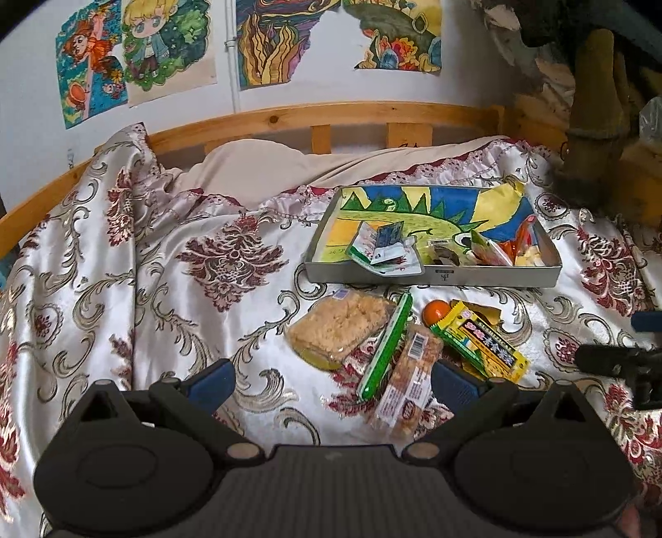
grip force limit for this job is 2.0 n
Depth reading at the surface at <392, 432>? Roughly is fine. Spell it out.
Twenty-three centimetres.
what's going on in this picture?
a dark two-jawed gripper is facing a bed with a shiny patterned cover, where some packaged snacks and a shallow box of small items are laid out below colorful drawings on the wall.
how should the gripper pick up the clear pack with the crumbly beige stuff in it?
close the jaws gently around its sides so the contents don't get crushed.
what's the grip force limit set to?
it's set to 2.0 n.
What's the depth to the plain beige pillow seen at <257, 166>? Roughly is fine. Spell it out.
Fifty-nine centimetres.
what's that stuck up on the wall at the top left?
it's a pair of colorful cartoon-style pictures.
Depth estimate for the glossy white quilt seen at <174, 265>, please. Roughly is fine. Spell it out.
Thirty-nine centimetres.
